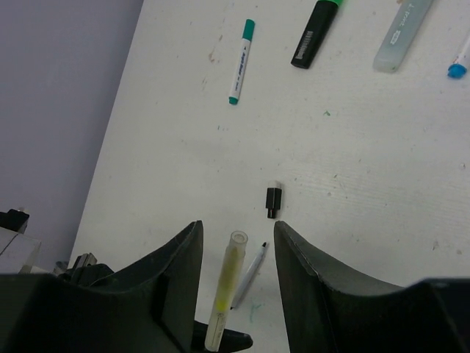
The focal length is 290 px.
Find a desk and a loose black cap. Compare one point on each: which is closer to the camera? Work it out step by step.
Desk: at (367, 184), depth ≈ 26.4 cm
Loose black cap: at (273, 202), depth ≈ 31.1 cm
Depths: 26.4 < 31.1
Closer: desk
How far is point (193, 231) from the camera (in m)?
0.124
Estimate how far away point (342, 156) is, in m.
0.284
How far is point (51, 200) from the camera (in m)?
0.622
